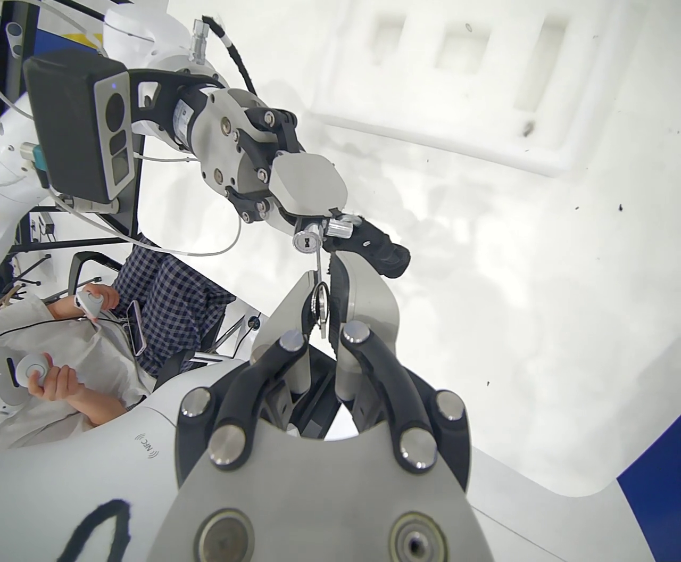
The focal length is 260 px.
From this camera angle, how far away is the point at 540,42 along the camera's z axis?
23.3 cm

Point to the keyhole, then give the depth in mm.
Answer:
[307,242], 161 mm

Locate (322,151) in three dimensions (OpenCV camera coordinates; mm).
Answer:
(-14, -179, 385)

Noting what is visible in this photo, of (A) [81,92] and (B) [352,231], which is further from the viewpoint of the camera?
(B) [352,231]

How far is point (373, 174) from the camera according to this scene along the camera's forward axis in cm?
36.0

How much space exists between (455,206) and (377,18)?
0.820ft

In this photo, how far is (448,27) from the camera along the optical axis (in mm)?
266

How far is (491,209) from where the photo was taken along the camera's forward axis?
1.007 ft

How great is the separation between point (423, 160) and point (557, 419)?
0.386 metres

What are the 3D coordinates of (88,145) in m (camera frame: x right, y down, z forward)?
(-0.119, -0.061, 0.117)

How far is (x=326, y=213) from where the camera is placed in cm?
16.2

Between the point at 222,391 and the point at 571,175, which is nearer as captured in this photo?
the point at 222,391

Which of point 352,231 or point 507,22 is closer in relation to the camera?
point 352,231

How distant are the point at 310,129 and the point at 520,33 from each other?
0.276 meters

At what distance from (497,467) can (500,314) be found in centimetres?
107.0

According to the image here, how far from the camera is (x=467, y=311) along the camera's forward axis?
339mm

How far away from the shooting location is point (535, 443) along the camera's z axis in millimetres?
326

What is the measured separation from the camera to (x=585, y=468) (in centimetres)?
30.1
